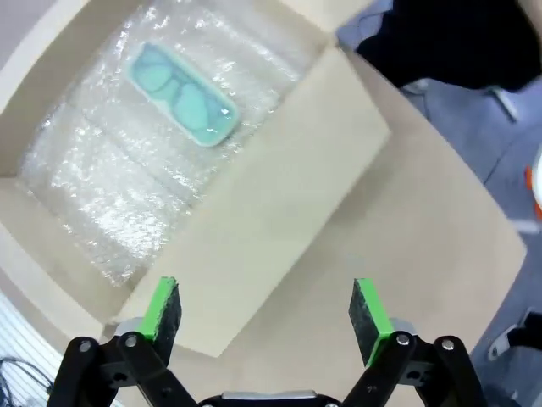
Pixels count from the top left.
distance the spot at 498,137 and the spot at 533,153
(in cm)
39.7cm

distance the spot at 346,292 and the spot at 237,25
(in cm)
36.5cm

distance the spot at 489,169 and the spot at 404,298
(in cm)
144.9cm

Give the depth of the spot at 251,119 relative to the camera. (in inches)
13.9in

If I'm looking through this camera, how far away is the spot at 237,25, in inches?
13.1in

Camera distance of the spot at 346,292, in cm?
37.6cm

